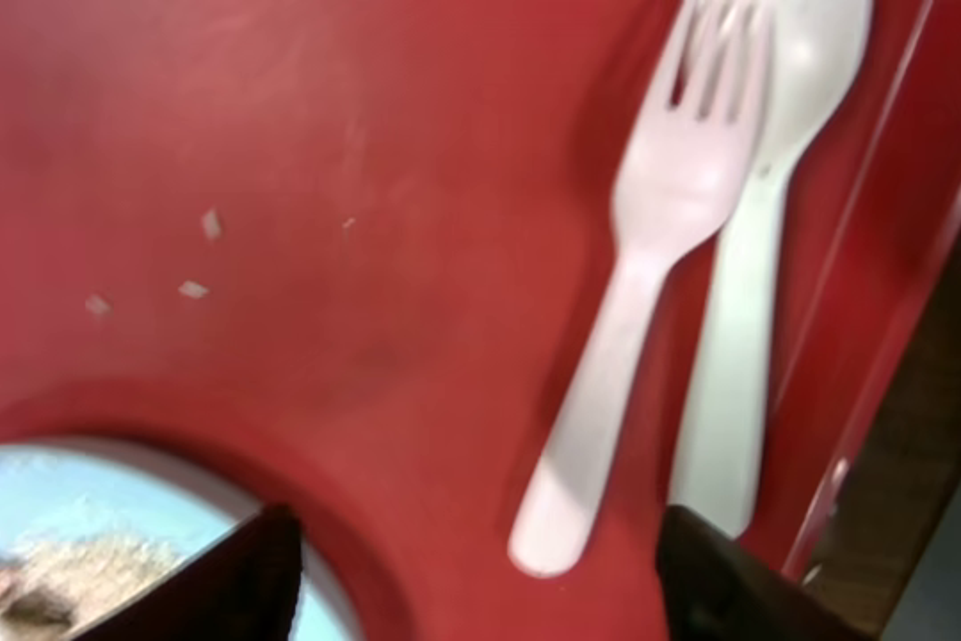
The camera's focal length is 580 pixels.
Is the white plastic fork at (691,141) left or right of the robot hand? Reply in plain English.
Right, I think.
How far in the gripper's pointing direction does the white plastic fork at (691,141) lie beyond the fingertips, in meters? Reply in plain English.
That'd be 0.051 meters.
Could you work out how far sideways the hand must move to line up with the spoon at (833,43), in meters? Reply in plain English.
Roughly 0.071 meters to the right.
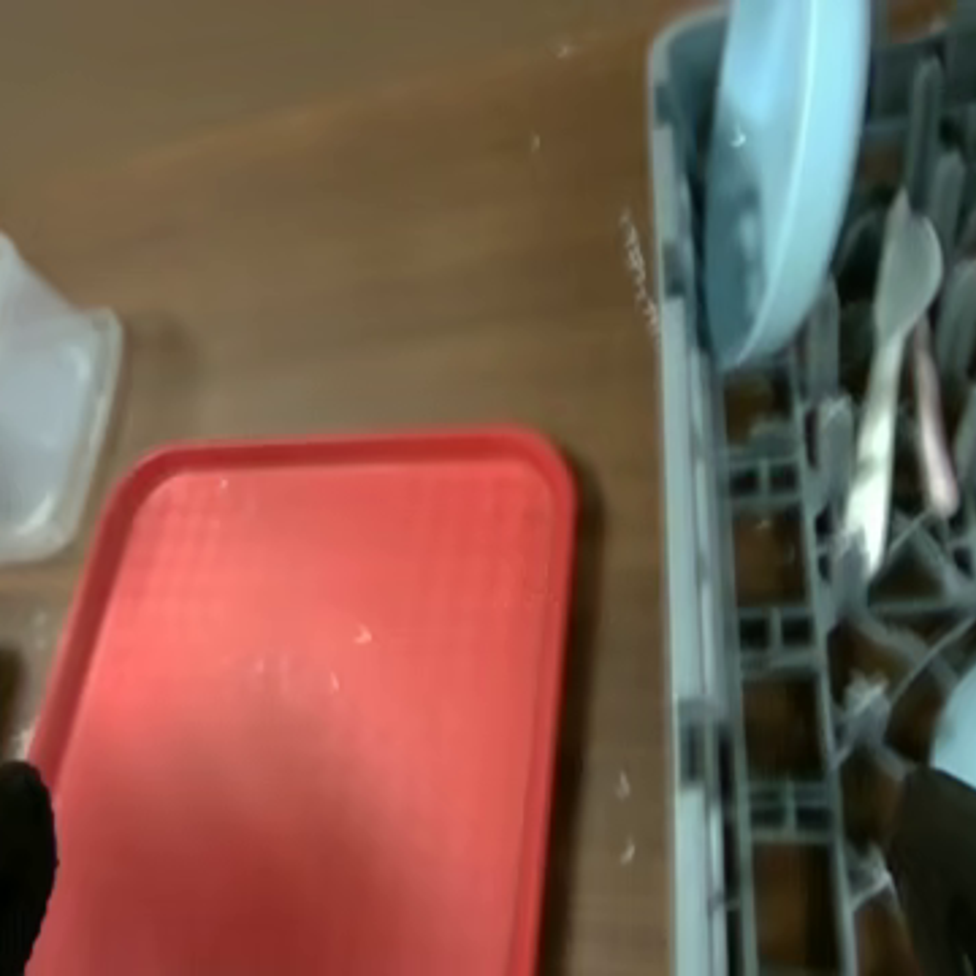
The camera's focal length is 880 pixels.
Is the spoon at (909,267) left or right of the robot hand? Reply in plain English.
Right, I think.
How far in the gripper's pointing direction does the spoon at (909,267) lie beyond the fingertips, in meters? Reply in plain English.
That'd be 0.304 meters.
